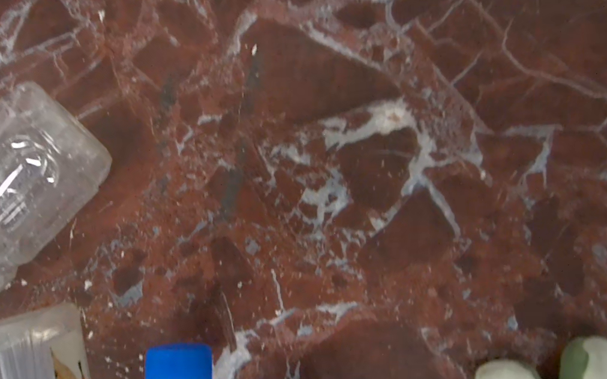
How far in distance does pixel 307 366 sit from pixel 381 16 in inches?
7.53

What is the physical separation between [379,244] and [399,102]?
0.077 meters

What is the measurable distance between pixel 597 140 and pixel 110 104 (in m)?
0.271

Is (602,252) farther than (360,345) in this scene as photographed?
Yes

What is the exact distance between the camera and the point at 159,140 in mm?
226

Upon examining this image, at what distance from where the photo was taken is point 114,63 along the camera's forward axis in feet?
0.761

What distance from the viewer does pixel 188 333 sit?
208 mm

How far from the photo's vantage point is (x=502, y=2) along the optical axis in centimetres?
26.5

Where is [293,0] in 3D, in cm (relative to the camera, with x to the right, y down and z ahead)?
(-0.9, -11.0, 25.2)

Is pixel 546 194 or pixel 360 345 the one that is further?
pixel 546 194

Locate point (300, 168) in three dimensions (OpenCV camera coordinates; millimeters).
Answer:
(-5, -11, 232)

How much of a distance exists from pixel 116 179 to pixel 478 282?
7.88 inches

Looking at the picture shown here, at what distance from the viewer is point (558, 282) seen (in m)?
0.234

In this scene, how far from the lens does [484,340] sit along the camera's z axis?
0.224 meters

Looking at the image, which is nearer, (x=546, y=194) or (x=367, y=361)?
(x=367, y=361)

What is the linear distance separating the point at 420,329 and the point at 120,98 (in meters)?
0.204

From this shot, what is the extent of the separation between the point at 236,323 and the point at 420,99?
0.155 meters

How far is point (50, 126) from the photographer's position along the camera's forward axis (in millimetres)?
163

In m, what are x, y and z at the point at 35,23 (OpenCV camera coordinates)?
(-0.175, -0.101, 0.231)

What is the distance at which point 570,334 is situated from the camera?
230 millimetres

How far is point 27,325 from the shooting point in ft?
0.494
